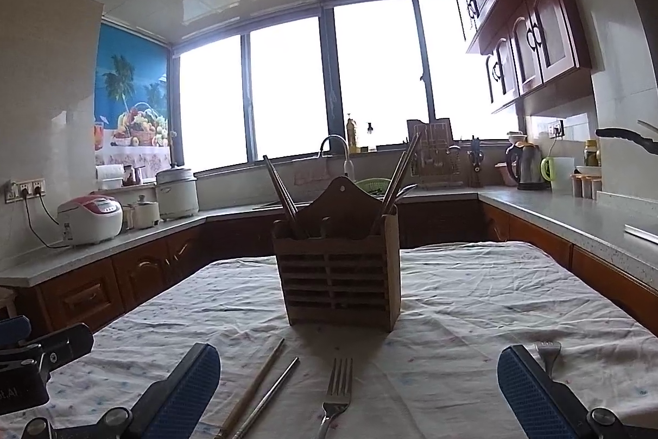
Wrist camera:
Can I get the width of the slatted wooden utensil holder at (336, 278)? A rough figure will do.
0.16 m

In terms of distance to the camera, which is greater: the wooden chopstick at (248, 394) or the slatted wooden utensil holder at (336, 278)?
the slatted wooden utensil holder

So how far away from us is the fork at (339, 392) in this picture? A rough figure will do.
0.28 m

